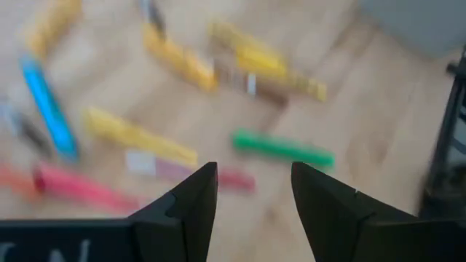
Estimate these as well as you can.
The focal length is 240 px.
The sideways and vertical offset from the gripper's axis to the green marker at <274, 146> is 3.7 centimeters right and 5.9 centimeters down.
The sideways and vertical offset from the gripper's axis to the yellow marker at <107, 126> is 15.8 centimeters left and 2.9 centimeters down.
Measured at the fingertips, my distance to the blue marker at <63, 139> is 23.4 centimeters.
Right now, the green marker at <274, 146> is 18.5 centimeters from the gripper tips.
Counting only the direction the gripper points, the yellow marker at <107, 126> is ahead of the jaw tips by 16.0 centimeters.
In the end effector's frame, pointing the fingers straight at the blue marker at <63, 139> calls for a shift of 19.1 centimeters left and 3.4 centimeters down.
